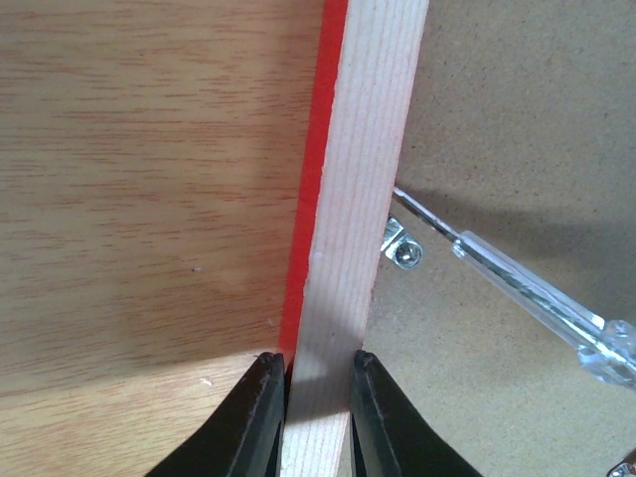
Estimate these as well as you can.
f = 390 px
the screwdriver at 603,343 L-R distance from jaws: 2 in right
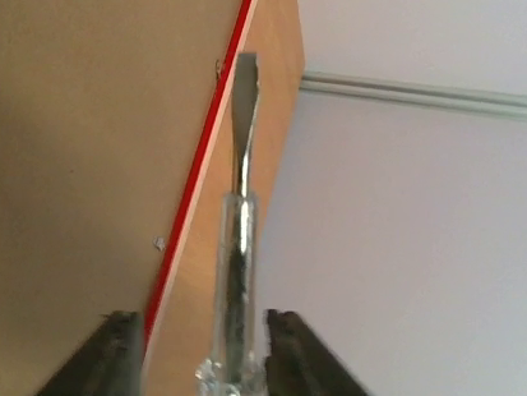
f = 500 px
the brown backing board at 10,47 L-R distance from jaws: 3 in left
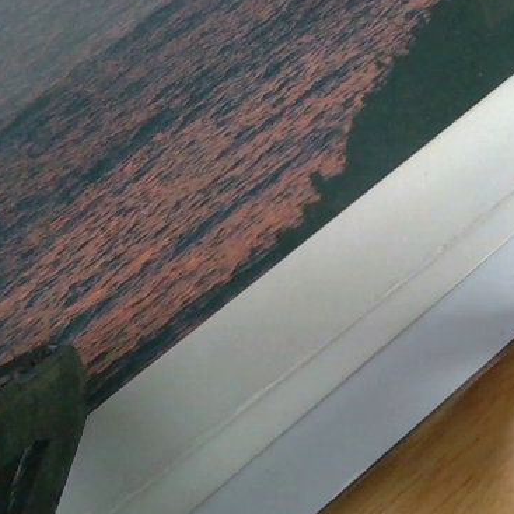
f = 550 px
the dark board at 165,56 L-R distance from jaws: 2 in left
